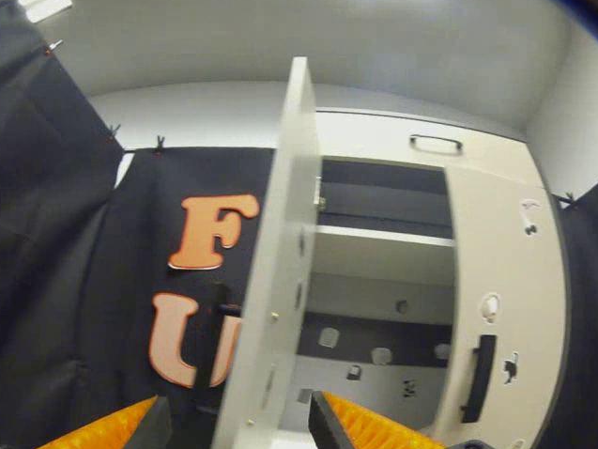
Which of these is closer to the viewer: point [248, 158] or point [255, 123]?
=> point [248, 158]
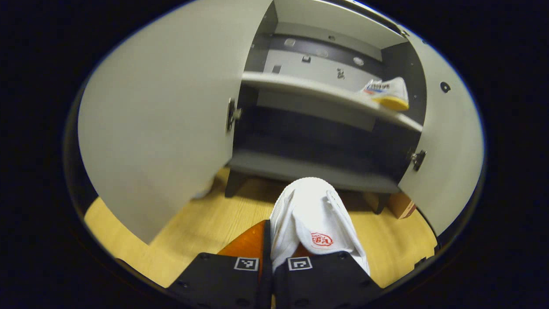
Which of these is closer to the viewer: point [330, 125] or point [364, 98]?
=> point [364, 98]
